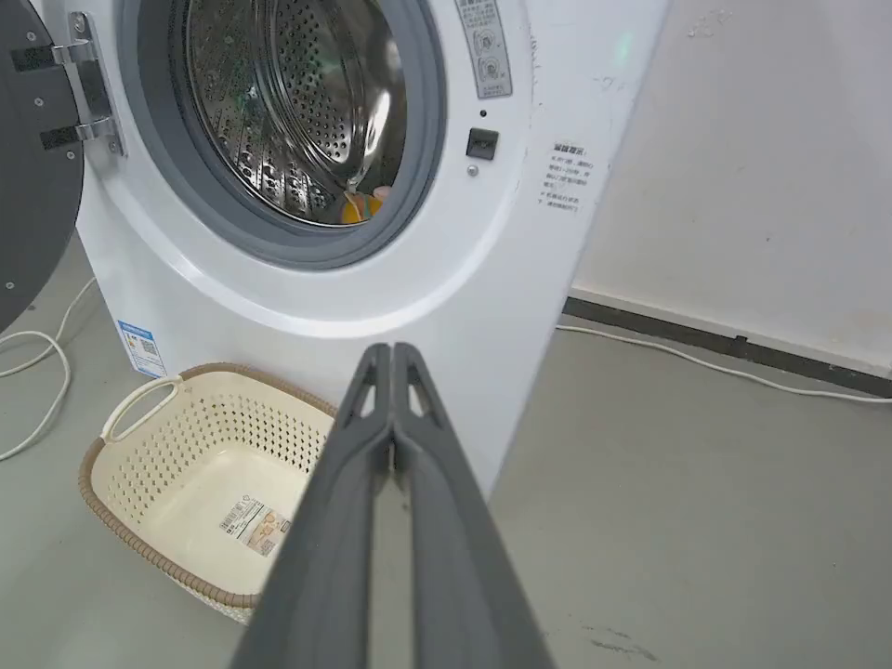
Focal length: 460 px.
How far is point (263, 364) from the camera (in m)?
0.615
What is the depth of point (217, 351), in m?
0.639
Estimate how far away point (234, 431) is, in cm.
67.7
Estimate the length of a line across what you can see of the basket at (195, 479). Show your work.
Physical span ≈ 26.1 cm
Edge pixels: (154, 564), (249, 368)
Apparent span = sqrt((249 - 154)^2 + (564 - 368)^2) = 218 px
